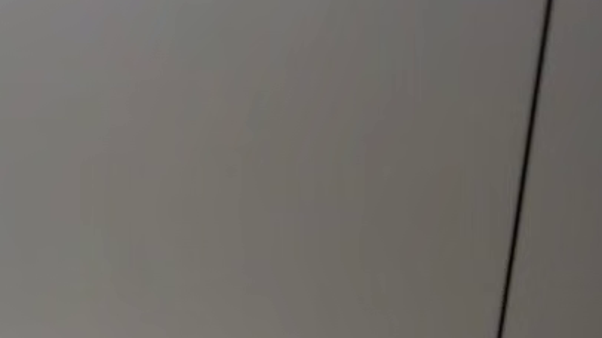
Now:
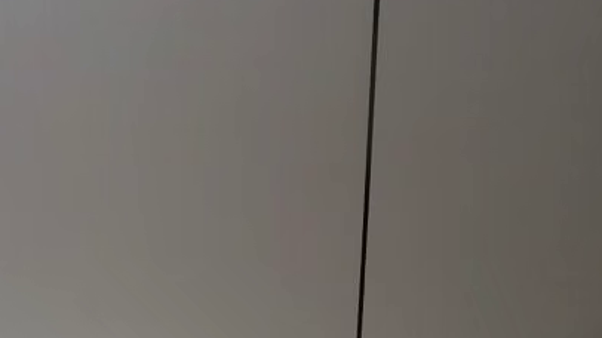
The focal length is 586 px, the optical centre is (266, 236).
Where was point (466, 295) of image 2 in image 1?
out of view
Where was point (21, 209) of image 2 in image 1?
[130, 239]
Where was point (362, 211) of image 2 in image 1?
[510, 270]
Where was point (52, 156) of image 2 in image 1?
[169, 185]
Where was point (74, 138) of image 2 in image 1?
[194, 168]
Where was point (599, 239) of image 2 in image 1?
out of view
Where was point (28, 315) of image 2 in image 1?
out of view
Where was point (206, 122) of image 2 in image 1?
[339, 158]
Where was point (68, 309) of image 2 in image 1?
out of view
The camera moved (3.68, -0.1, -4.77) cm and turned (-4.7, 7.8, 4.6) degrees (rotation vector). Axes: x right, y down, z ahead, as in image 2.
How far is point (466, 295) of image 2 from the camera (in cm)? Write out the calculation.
Match in image 1: out of view, so can't triangulate
Depth ≈ 50.0 cm
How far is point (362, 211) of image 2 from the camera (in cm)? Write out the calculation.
Match in image 1: (510, 270)
Lens distortion: small
Corrected for the turn = (510, 270) rotated by (4.7, -7.8, -4.6) degrees = (421, 206)
Disparity in x = 421 − 362 = 59 px
Pixels from centre = 421 − 266 = 155 px
Depth = (focal length × move right − pixels from centre × move ahead) / disparity = (586 × 3.68 − 155 × (-4.77)) / 59 = (2156.48 − (-739.35)) / 59 = 2895.83 / 59 = 49.1 cm
